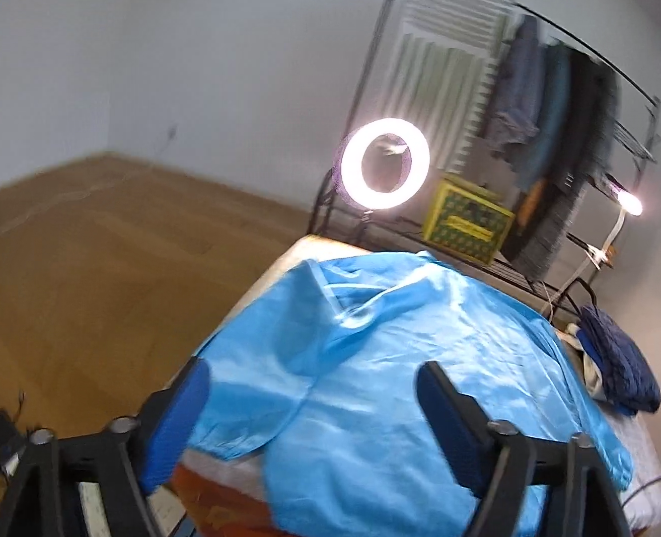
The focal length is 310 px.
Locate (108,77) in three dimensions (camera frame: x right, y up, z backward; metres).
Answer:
(-1.591, 1.453, -1.525)

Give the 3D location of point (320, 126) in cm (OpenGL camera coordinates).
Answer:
(-4.6, 78.2, -158.4)

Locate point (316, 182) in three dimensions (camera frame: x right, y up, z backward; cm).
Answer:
(-7.7, 50.0, -175.3)

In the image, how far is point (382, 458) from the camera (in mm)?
324

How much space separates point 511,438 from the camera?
6.6cm

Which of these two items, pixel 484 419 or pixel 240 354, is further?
pixel 240 354

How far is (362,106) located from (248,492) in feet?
4.444

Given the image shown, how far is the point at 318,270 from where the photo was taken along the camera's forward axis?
55.2 centimetres

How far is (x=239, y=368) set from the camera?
0.390 meters

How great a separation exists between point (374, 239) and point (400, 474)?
3.698ft

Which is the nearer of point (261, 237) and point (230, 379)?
point (230, 379)

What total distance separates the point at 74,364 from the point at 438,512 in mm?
842

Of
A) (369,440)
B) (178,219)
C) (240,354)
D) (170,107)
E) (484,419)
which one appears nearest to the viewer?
(484,419)

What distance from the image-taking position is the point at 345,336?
483 millimetres

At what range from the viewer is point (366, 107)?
3.964ft

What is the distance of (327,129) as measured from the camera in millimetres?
1586

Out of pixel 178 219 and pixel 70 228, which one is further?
pixel 178 219

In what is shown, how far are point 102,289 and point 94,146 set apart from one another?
1.721 meters

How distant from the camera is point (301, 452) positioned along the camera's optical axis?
310mm

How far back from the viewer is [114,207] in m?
1.262

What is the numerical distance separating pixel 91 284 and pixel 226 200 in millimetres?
987

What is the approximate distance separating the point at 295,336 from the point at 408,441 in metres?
0.226

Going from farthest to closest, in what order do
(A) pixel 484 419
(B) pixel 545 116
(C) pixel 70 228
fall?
(C) pixel 70 228, (B) pixel 545 116, (A) pixel 484 419
